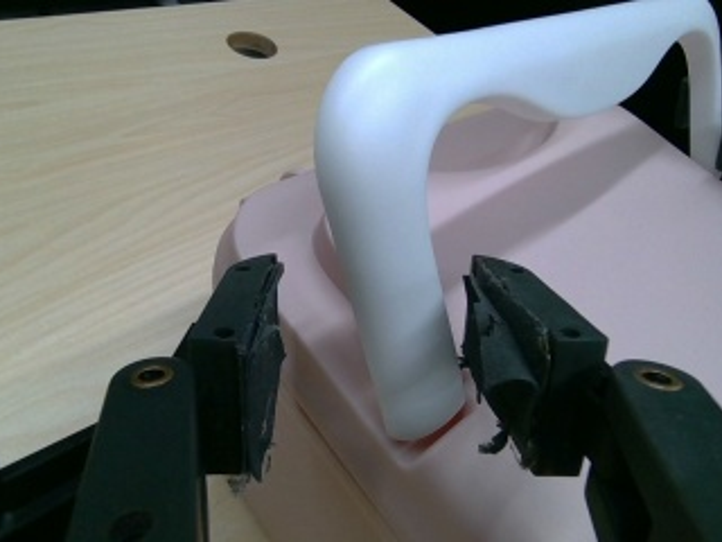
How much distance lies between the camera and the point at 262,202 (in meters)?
0.130

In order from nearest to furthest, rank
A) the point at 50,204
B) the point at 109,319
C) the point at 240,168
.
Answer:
the point at 109,319, the point at 50,204, the point at 240,168

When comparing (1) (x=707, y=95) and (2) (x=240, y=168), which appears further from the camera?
(2) (x=240, y=168)

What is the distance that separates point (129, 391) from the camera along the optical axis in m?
0.063

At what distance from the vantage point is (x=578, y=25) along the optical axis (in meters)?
0.104

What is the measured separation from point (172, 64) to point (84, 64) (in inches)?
2.75

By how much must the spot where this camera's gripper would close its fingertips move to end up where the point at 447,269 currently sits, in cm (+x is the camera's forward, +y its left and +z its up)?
(2.7, -2.0, 0.7)

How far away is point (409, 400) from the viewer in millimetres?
87

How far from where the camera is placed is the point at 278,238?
11.5 centimetres

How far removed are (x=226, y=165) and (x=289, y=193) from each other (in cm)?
24.1

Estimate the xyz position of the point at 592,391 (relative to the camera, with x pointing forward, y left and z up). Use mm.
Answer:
(73, -34, -18)

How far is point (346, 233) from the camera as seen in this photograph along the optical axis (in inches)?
3.04

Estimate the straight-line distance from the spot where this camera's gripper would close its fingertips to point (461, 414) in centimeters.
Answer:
3.3

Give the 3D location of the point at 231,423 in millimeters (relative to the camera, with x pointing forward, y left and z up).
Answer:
(72, 20, -23)

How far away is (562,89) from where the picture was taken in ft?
0.335

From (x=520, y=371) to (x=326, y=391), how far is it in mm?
38

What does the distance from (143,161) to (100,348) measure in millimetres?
149

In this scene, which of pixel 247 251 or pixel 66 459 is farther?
pixel 247 251

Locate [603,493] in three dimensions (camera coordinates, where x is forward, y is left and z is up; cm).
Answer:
(6.9, -3.3, -3.1)

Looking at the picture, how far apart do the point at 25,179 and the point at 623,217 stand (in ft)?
1.075

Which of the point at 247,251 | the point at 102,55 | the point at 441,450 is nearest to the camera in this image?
the point at 441,450

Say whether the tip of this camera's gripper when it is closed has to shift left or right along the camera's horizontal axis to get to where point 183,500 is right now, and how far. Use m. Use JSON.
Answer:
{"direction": "left", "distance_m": 0.022}

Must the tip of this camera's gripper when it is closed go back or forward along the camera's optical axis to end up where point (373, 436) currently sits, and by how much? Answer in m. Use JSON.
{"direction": "back", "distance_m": 0.022}

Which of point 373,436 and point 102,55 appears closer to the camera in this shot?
point 373,436

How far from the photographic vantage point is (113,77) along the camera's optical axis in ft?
1.242

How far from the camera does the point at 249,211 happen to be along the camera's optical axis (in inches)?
4.92
